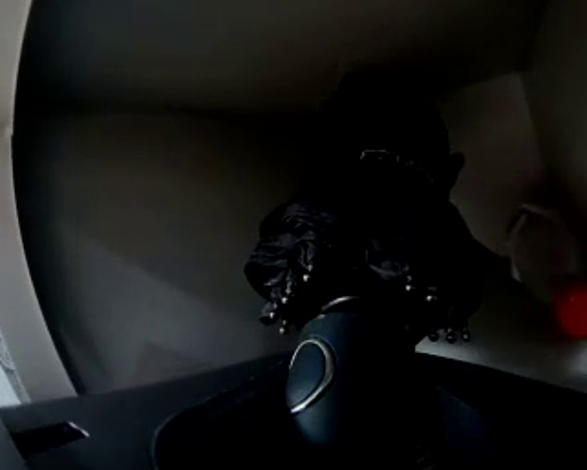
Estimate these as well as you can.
### The handle at [319, 375] is how far from pixel [324, 319]? Answer in cm.
2.0

### Tell me the distance from the viewpoint to the handle at [319, 375]. Answer in cm.
8.5

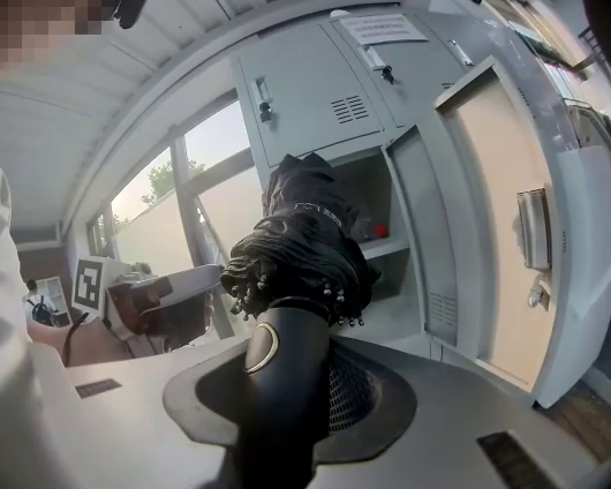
### Pixel [247, 230] is how far from the open grey locker at [385, 246]? Answer in cm.
116.2

### Tell me the distance from the viewpoint to the open grey locker at [385, 246]. Answer in cm.
39.9

